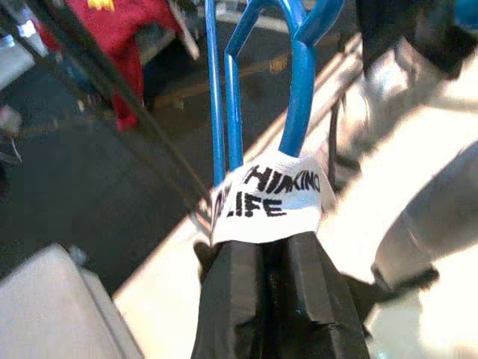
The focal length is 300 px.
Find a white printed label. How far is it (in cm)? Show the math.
Location: (266, 202)
Endpoints: (264, 155), (267, 242)
Span in pixels = √((267 - 264)² + (242 - 155)²) = 87 px
True span ≈ 2.2 cm
Distance = focal length · true span / span in pixels = 300 · 2.2 / 87 = 7.6 cm
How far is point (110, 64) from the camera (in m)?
0.429
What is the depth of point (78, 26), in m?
0.379
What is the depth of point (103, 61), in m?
0.417
